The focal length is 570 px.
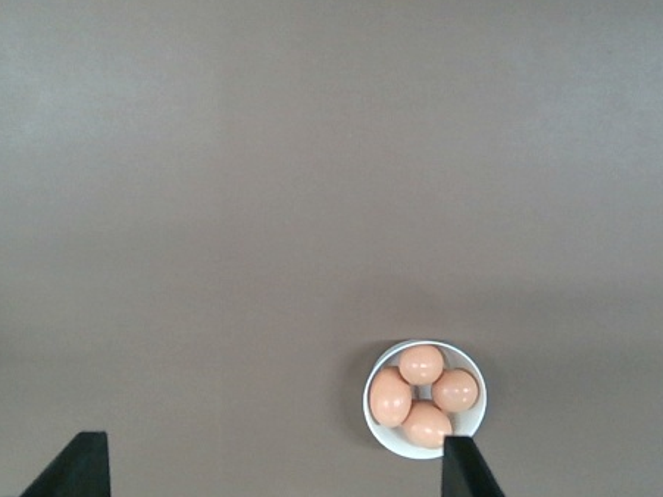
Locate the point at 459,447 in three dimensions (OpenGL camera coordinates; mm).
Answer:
(31, -48, -137)

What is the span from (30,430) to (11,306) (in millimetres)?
132

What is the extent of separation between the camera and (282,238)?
0.564 meters

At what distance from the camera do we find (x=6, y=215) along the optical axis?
549 millimetres

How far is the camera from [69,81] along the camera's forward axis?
53.3cm

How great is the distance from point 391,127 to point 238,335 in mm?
258

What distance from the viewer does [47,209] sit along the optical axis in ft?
1.803

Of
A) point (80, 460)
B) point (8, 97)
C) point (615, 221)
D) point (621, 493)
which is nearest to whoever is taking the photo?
point (80, 460)

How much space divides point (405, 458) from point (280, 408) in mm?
143

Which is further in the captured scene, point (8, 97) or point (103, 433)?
point (8, 97)

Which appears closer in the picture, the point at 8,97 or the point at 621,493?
the point at 8,97

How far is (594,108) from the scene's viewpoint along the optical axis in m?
0.560

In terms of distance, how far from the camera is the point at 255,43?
1.760ft

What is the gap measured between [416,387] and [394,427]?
0.147 ft

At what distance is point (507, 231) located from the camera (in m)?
0.574

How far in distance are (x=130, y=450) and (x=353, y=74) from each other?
445 mm

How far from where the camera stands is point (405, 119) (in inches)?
21.79

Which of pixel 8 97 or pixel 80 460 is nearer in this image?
pixel 80 460

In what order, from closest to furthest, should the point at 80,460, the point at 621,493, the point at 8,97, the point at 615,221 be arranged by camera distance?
the point at 80,460 → the point at 8,97 → the point at 615,221 → the point at 621,493

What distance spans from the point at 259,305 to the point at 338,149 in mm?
174

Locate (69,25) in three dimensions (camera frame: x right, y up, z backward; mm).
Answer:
(-248, 211, -526)

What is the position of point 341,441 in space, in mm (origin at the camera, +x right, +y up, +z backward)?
(10, -202, -598)

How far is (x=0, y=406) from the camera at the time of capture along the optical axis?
576mm
